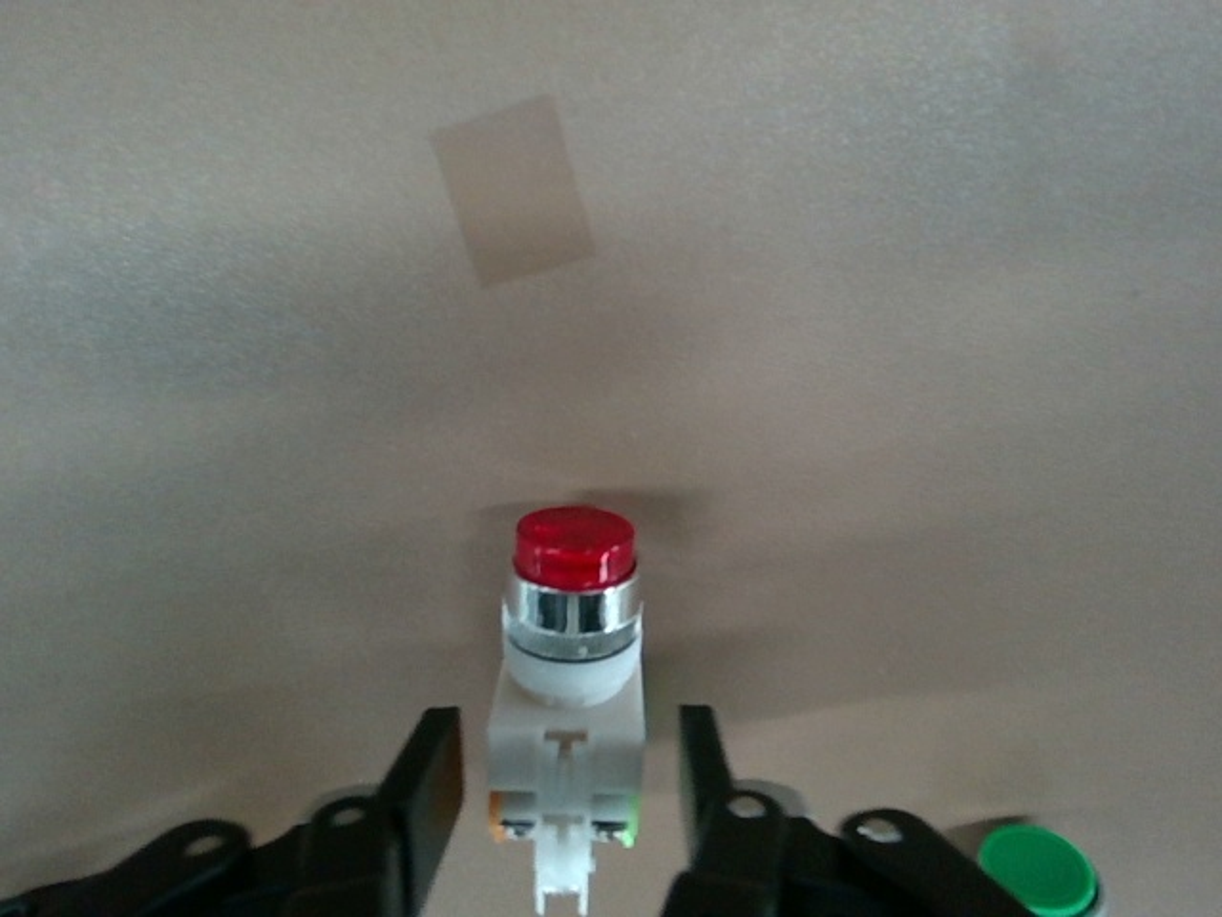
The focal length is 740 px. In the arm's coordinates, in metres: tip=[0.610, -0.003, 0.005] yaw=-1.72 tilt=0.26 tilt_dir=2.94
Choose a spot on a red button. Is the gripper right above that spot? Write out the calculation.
Red button: at (573, 631)
Going straight down, the gripper lands at: (570, 746)
Gap right in the image ≈ 0.003 m
Gap up in the image ≈ 0.038 m
Image right, in the arm's axes = (cos(yaw), sin(yaw)) = (cos(-1.72), sin(-1.72)) = (-0.149, -0.989)
Image up, in the arm's axes = (-sin(yaw), cos(yaw)) = (0.989, -0.149)
Move = gap right * image right + gap up * image up = 0.003 * (-0.149, -0.989) + 0.038 * (0.989, -0.149) = (0.037, -0.009) m
Target = tip + move = (0.610, -0.003) + (0.037, -0.009) = (0.647, -0.012) m
Length of the move = sqrt(0.037^2 + (-0.009)^2) = 0.038 m
Lined up (within 0.02 m)? 0.038 >= 0.02, so no
